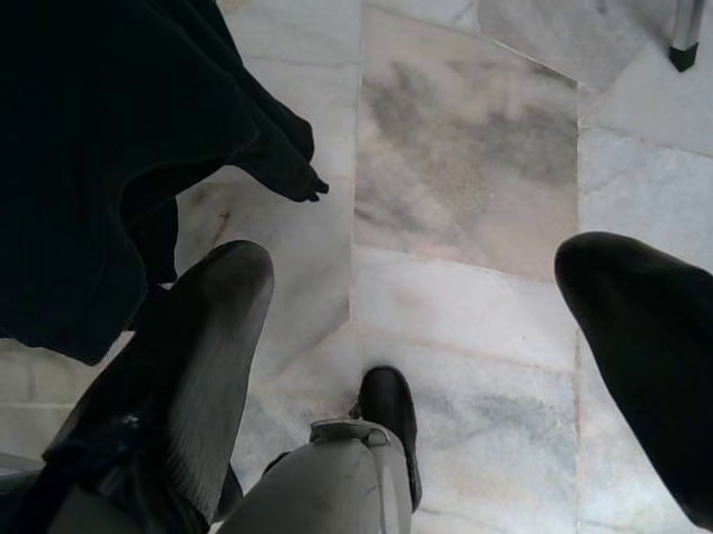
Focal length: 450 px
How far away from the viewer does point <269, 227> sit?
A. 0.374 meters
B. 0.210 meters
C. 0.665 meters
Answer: C.
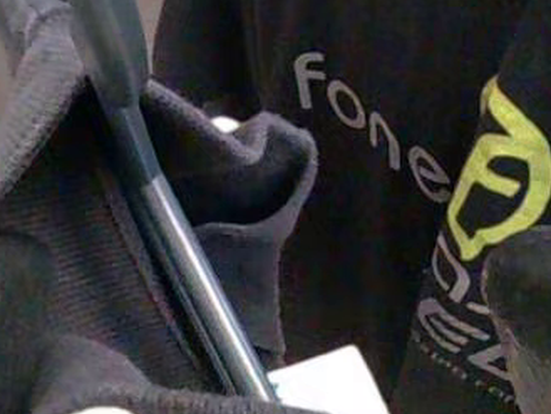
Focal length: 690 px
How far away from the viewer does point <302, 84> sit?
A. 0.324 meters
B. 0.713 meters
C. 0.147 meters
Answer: A.
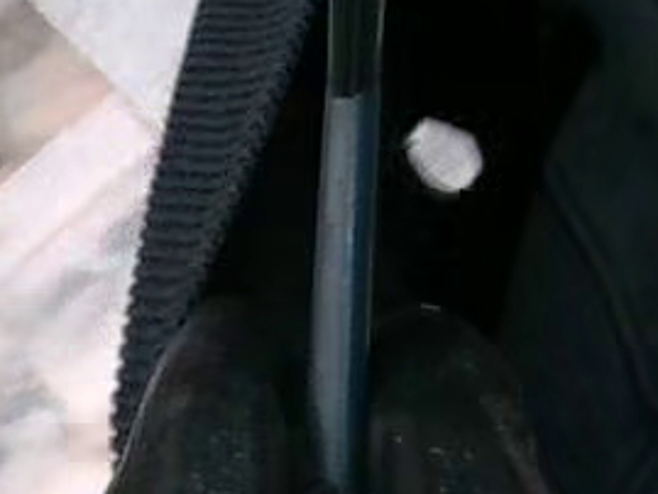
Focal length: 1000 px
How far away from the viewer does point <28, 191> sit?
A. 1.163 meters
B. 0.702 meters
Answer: A.
